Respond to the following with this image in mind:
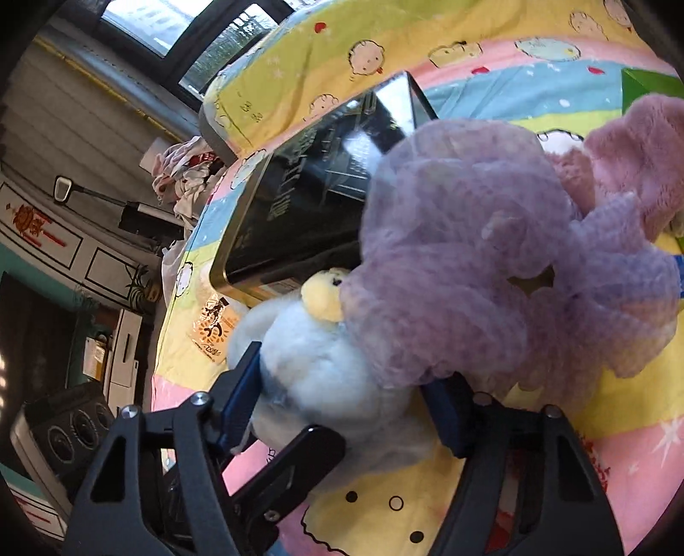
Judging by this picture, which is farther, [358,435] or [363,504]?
[363,504]

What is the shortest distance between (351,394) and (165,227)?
1.40 meters

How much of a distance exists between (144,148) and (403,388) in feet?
4.85

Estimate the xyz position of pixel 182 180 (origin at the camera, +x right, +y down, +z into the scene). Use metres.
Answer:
(-0.438, -0.269, 0.578)

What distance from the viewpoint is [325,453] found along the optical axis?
0.08 m

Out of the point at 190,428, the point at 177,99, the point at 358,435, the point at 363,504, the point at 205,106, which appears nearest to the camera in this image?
the point at 190,428

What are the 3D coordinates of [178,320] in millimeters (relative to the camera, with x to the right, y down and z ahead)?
(-274, 66, 369)

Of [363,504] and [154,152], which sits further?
[154,152]

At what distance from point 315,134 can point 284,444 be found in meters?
0.16

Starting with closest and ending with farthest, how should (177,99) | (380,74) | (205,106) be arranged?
(380,74)
(205,106)
(177,99)

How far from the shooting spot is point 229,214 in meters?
0.41

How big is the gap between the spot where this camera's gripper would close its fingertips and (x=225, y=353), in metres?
0.17

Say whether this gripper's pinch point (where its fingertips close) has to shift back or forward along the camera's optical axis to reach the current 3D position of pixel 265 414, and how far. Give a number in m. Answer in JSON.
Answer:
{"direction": "back", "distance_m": 0.033}

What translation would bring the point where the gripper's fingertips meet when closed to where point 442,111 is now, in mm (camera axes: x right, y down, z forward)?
(101, -210, 87)

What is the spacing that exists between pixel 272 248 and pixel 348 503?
0.16 metres

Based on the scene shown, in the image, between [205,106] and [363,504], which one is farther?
[205,106]

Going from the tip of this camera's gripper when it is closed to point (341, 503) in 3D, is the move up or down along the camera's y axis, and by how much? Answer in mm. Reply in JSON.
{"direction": "down", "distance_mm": 106}

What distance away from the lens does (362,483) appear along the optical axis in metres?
0.12

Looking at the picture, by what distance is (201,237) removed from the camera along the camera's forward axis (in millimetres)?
440

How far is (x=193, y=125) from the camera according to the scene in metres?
0.90

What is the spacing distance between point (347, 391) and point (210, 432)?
0.05 meters

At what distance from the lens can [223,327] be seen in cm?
23.6

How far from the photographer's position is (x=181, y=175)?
1.863 ft

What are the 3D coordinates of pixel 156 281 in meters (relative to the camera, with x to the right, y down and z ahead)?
(-1.641, 0.010, 1.874)

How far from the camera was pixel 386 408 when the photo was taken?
80 millimetres

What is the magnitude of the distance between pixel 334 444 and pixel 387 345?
1.67 inches

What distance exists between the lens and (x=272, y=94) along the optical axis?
1.376 ft
